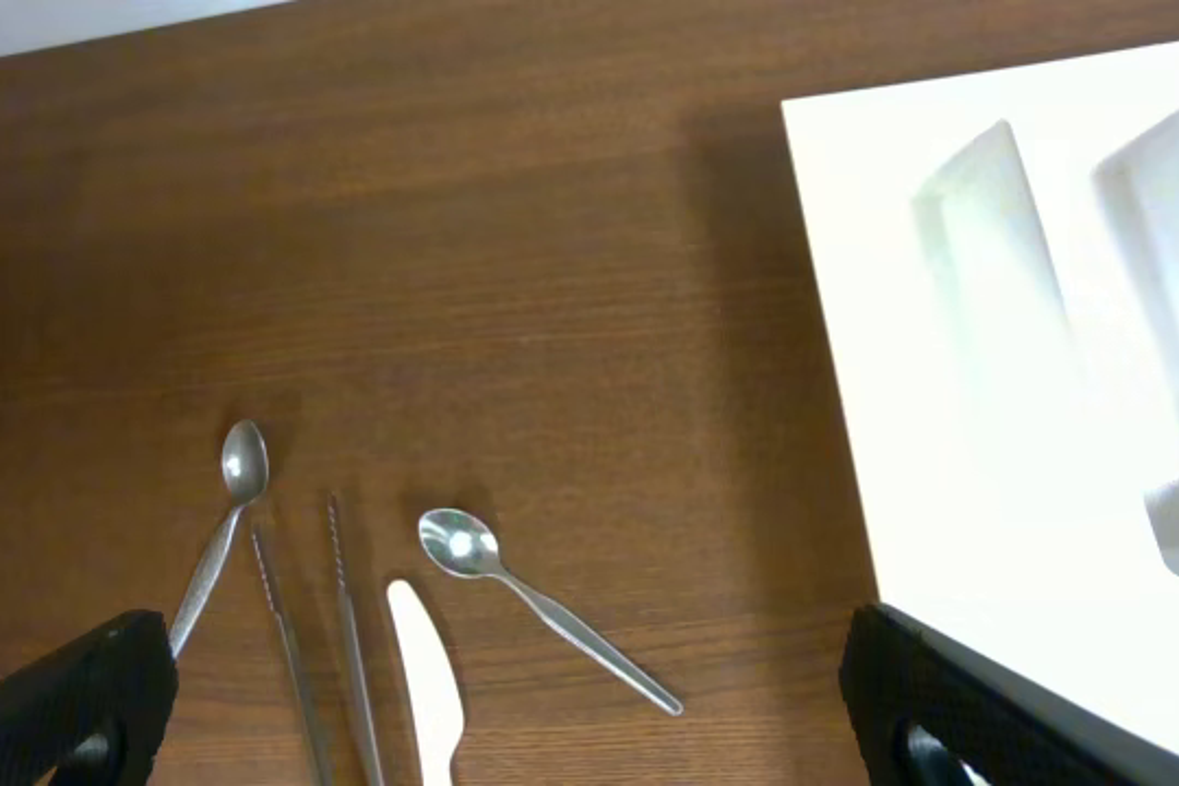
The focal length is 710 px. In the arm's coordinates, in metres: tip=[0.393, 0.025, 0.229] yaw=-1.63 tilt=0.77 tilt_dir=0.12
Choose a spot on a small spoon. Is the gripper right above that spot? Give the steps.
Small spoon: at (544, 594)
Going straight down, the gripper lands at: (600, 623)
Gap right in the picture ~ -0.026 m
Gap up in the picture ~ 0.011 m
Picture right, in the arm's axes = (cos(yaw), sin(yaw)) = (cos(-1.63), sin(-1.63)) = (-0.059, -0.998)
Picture up, in the arm's axes = (-sin(yaw), cos(yaw)) = (0.998, -0.059)
Move = gap right * picture right + gap up * picture up = -0.026 * (-0.059, -0.998) + 0.011 * (0.998, -0.059) = (0.013, 0.025) m
Target = tip + move = (0.393, 0.025) + (0.013, 0.025) = (0.406, 0.050) m
Distance to move = sqrt(0.013**2 + 0.025**2) = 0.028 m
Lined up (within 0.02 m)? 0.028 >= 0.02, so no
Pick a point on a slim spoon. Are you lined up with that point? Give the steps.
Slim spoon: at (230, 525)
Going straight down, the gripper lands at: (600, 623)
Gap right in the picture ~ -0.186 m
Gap up in the picture ~ 0.045 m
Picture right, in the arm's axes = (cos(yaw), sin(yaw)) = (cos(-1.63), sin(-1.63)) = (-0.059, -0.998)
Picture up, in the arm's axes = (-sin(yaw), cos(yaw)) = (0.998, -0.059)
Move = gap right * picture right + gap up * picture up = -0.186 * (-0.059, -0.998) + 0.045 * (0.998, -0.059) = (0.056, 0.183) m
Target = tip + move = (0.393, 0.025) + (0.056, 0.183) = (0.449, 0.208) m
Distance to move = sqrt(0.056**2 + 0.183**2) = 0.191 m
Lined up (within 0.02 m)? 0.191 >= 0.02, so no
